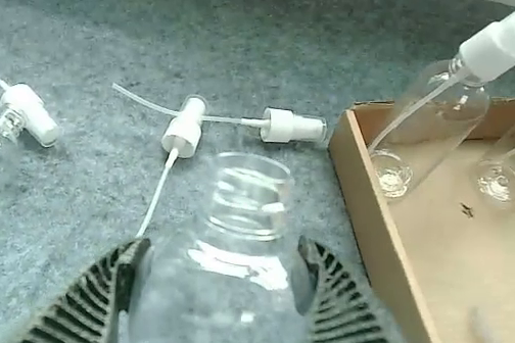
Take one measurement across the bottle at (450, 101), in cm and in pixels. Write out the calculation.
Physical size ≈ 3.9 cm
Edge pixels: (421, 75), (476, 125)
Size in the image = √((476 − 421)² + (125 − 75)²) = 74 px
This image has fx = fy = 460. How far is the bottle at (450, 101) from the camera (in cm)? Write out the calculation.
Distance from the camera = focal length × physical size ÷ size in the image = 460 × 3.9 ÷ 74 = 24.2 cm
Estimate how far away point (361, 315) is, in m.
0.094
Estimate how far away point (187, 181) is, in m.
0.300
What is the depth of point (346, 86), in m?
0.361
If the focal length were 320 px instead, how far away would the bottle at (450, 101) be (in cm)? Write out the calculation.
Distance from the camera = focal length × physical size ÷ size in the image = 320 × 3.9 ÷ 74 = 16.9 cm
